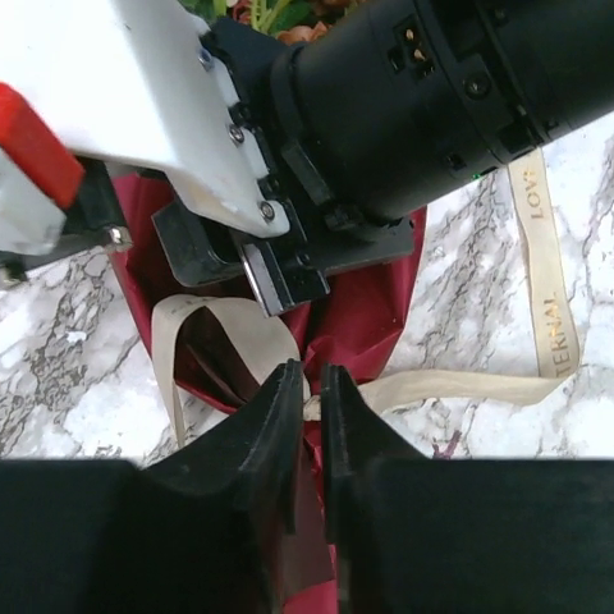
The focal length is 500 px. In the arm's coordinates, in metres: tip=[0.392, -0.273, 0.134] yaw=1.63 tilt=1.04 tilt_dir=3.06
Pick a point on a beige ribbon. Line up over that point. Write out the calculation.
Beige ribbon: at (261, 339)
Going straight down, the gripper lands at: (269, 382)
Error right in the picture: about -0.008 m
Error up in the picture: about 0.019 m
Picture right, in the arm's axes = (cos(yaw), sin(yaw)) = (cos(1.63), sin(1.63)) = (-0.059, 0.998)
Picture up, in the arm's axes = (-sin(yaw), cos(yaw)) = (-0.998, -0.059)
Move = error right * picture right + error up * picture up = -0.008 * (-0.059, 0.998) + 0.019 * (-0.998, -0.059) = (-0.018, -0.009) m
Goal = tip + move = (0.392, -0.273) + (-0.018, -0.009) = (0.374, -0.282) m
Length of the move = sqrt((-0.018)^2 + (-0.009)^2) = 0.02012 m
Lined up before moving (within 0.02 m)? 0.02012 >= 0.02, so no
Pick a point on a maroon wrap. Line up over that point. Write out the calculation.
Maroon wrap: at (349, 329)
Going straight down, the gripper lands at: (269, 382)
Error right in the picture: about 0.030 m
Error up in the picture: about 0.023 m
Picture right, in the arm's axes = (cos(yaw), sin(yaw)) = (cos(1.63), sin(1.63)) = (-0.059, 0.998)
Picture up, in the arm's axes = (-sin(yaw), cos(yaw)) = (-0.998, -0.059)
Move = error right * picture right + error up * picture up = 0.030 * (-0.059, 0.998) + 0.023 * (-0.998, -0.059) = (-0.025, 0.029) m
Goal = tip + move = (0.392, -0.273) + (-0.025, 0.029) = (0.367, -0.244) m
Length of the move = sqrt((-0.025)^2 + 0.029^2) = 0.038 m
Lined up before moving (within 0.02 m)? 0.038 >= 0.02, so no
